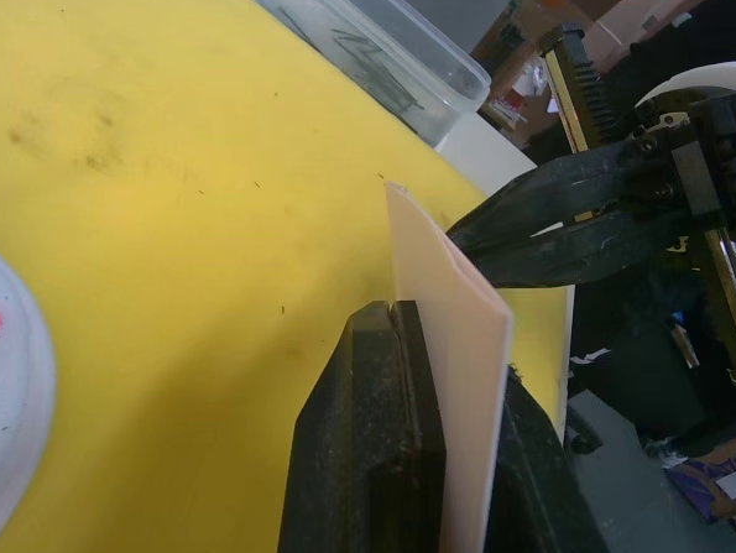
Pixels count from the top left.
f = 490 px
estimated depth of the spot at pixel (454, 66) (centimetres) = 46.0
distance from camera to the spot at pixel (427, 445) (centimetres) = 6.0
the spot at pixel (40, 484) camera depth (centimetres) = 12.1
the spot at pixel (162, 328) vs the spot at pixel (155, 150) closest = spot at pixel (162, 328)
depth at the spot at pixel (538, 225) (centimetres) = 12.6
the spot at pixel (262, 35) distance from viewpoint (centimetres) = 35.9
